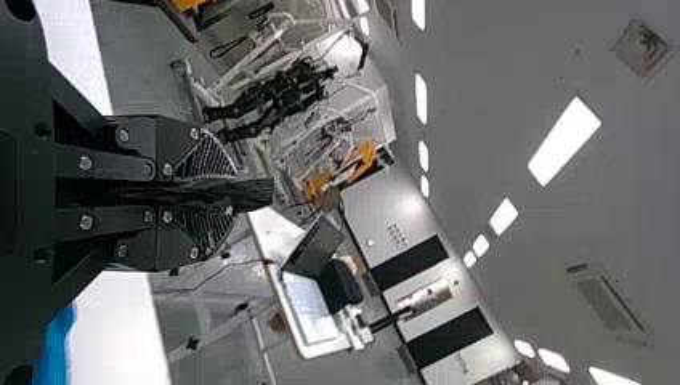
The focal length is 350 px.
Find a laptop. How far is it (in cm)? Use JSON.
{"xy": [313, 252], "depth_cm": 126.5}
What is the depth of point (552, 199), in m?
3.524
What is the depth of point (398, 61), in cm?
609.9
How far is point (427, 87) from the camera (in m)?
5.376
